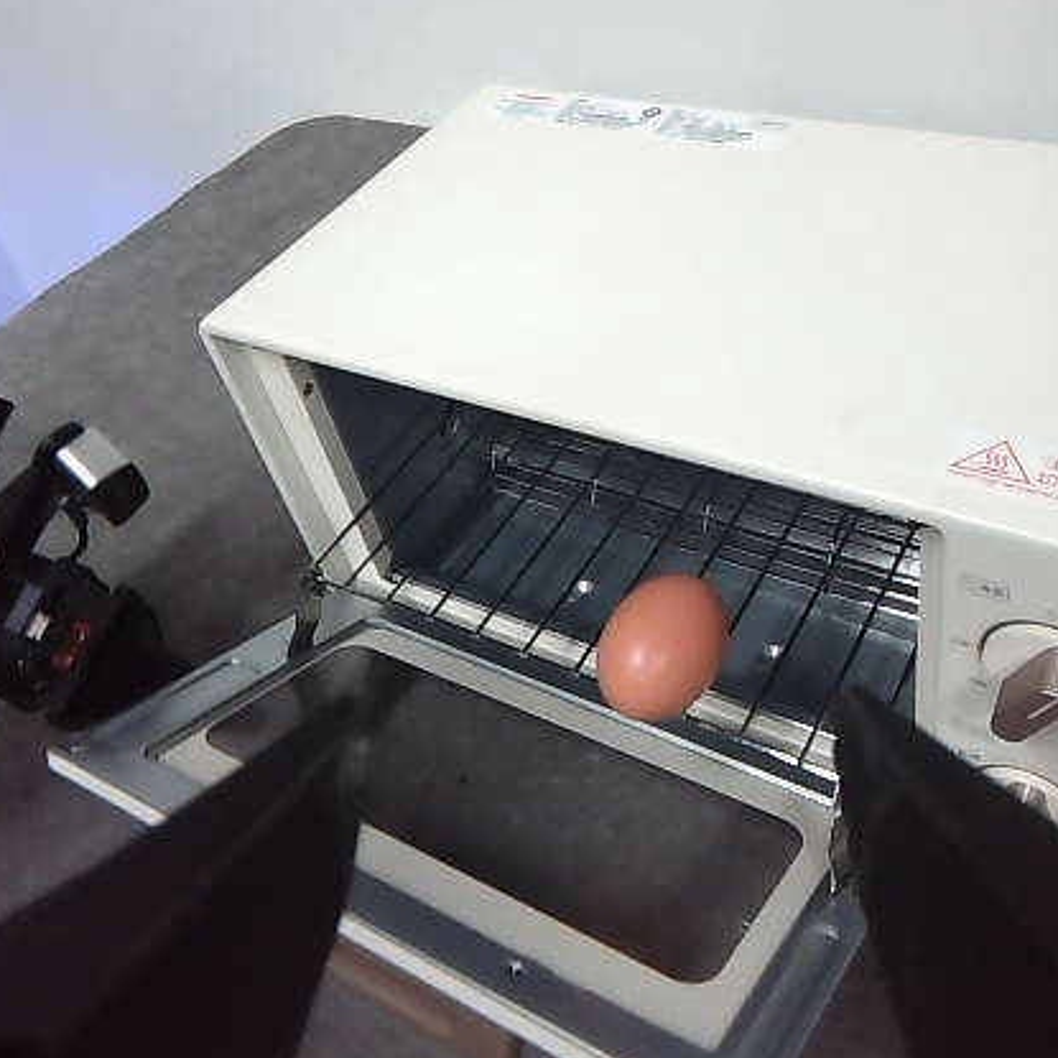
[request] If x-coordinates increased from the right edge toward the left edge, would the egg @ (661, 646) have a lower x-coordinate than the oven @ (903, 386)?
1: yes
2: no
[reply] 2
[request] In a horizontally mirrored copy of this shot, the egg @ (661, 646) sits on which side of the oven @ (903, 386), right or left?
1: left
2: right
[reply] 2
